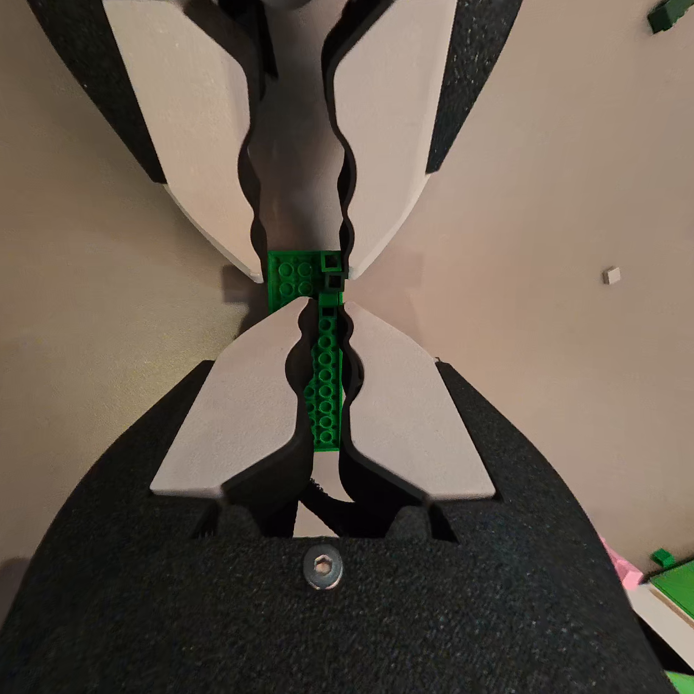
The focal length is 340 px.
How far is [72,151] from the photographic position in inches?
4.81

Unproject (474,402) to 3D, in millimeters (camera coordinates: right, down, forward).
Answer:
(30, 13, 85)

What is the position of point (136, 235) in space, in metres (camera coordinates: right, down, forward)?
(-0.089, -0.048, 0.136)

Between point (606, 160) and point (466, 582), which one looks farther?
point (606, 160)

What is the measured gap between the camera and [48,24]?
0.062 meters

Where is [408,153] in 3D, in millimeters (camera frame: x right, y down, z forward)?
(17, -54, 93)

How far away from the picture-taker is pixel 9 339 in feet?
0.438

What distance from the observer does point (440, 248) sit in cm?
17.6

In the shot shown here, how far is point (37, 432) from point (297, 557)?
162mm

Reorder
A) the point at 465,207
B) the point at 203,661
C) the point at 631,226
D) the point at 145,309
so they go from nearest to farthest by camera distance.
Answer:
the point at 203,661 < the point at 145,309 < the point at 465,207 < the point at 631,226

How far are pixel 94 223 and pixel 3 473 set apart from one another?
0.120 metres

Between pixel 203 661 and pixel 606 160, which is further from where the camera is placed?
pixel 606 160

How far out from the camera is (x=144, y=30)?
0.211 feet

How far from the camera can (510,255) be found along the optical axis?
0.188m

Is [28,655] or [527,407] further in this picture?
[527,407]

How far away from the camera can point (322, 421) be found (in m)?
0.155

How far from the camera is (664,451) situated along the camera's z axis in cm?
26.8

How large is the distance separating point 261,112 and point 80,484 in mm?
146

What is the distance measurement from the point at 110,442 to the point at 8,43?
160mm

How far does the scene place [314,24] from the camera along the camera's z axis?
0.436 ft

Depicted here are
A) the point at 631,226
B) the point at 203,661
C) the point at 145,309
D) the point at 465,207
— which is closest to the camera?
the point at 203,661

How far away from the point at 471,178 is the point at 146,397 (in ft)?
0.623

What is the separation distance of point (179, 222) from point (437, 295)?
0.130m
